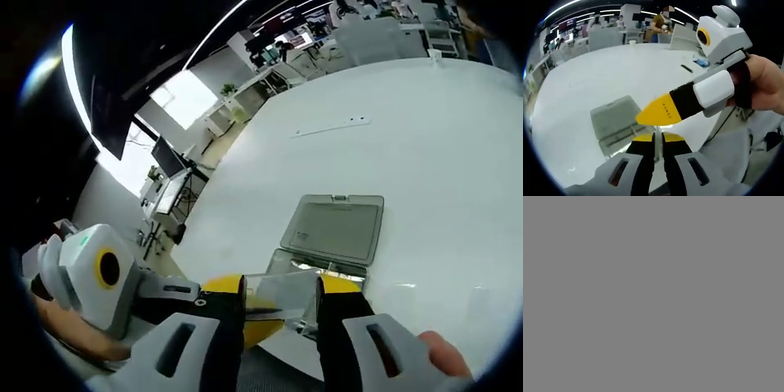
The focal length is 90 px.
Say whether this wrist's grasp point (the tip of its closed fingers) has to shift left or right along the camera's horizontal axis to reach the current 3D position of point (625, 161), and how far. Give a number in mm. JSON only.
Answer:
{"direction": "left", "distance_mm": 22}

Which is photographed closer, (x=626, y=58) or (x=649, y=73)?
(x=649, y=73)

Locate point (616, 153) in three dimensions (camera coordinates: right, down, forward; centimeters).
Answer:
(-11.8, 16.9, 18.9)

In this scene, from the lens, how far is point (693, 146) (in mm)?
243

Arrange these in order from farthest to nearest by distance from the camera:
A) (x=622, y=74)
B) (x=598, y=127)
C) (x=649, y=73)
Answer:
(x=649, y=73) > (x=622, y=74) > (x=598, y=127)

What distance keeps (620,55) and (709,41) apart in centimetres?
72.4

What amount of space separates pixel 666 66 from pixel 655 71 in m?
0.125

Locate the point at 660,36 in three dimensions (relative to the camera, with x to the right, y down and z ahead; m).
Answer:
(0.056, -0.973, 1.214)

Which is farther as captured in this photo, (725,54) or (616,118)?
(616,118)

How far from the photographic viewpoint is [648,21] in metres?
3.234

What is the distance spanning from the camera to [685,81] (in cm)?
51.8

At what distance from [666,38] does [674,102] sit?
1.572 metres

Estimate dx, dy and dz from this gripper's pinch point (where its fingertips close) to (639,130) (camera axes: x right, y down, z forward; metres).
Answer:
(-0.054, 0.063, 0.135)

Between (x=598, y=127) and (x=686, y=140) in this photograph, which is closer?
(x=598, y=127)

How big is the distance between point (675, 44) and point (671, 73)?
69.6 cm

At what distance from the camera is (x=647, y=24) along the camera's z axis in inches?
131.58

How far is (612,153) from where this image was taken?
185mm

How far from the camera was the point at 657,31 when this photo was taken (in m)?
1.172

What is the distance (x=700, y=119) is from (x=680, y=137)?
0.981 ft

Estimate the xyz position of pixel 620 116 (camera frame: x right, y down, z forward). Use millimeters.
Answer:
(-120, 71, 262)

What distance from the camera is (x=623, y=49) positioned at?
2.565 ft

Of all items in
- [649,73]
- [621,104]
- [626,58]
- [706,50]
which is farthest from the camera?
[626,58]

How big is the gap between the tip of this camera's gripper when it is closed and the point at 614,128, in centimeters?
16.7

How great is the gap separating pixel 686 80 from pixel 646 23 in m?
4.523

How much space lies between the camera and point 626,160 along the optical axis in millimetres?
51

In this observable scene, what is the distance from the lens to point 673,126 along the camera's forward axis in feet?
0.954

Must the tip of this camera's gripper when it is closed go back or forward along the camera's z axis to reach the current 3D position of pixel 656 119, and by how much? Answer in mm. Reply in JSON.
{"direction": "back", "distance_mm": 50}
